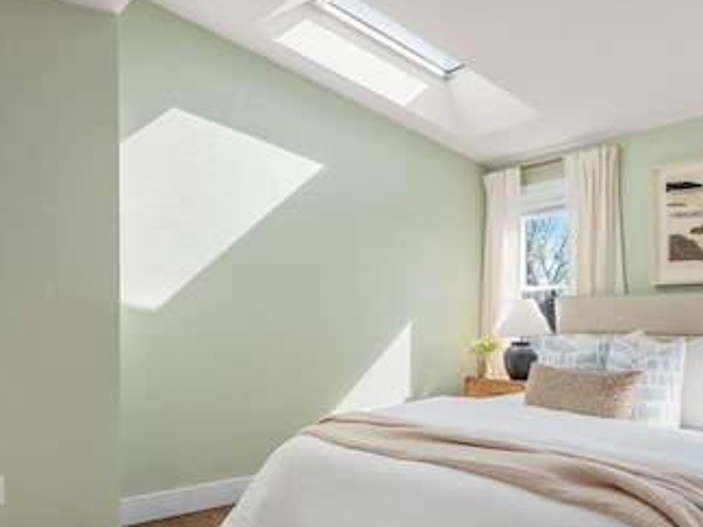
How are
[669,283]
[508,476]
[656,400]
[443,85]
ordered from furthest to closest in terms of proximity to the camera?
[443,85] > [669,283] > [656,400] > [508,476]

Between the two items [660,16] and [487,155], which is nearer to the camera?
[660,16]

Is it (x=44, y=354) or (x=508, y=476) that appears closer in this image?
(x=508, y=476)

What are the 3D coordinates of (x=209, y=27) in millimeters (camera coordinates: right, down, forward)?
(-793, -1398, 4069)

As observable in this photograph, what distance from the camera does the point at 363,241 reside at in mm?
4533

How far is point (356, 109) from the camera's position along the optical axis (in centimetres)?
460

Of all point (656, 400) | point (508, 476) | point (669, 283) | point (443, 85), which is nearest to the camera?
point (508, 476)

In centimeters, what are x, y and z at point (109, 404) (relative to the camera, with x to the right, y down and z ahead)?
(-106, 66, 306)

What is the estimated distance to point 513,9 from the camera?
123 inches

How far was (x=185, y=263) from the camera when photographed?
3858 mm

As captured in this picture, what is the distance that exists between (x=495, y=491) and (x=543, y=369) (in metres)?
1.38

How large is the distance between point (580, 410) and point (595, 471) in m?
1.14

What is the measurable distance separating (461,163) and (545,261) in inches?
42.6

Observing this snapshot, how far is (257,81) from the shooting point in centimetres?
423

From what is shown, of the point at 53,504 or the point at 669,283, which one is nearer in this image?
the point at 53,504

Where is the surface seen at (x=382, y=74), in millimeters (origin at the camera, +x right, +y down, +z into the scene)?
(256, -1292, 4419)

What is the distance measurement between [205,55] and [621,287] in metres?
3.04

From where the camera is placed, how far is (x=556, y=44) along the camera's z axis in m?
3.32

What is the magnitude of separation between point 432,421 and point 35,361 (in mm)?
1701

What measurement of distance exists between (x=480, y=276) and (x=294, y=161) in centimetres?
186

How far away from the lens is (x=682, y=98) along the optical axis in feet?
11.6

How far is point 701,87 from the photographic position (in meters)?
3.36

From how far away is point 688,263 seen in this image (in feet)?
11.9
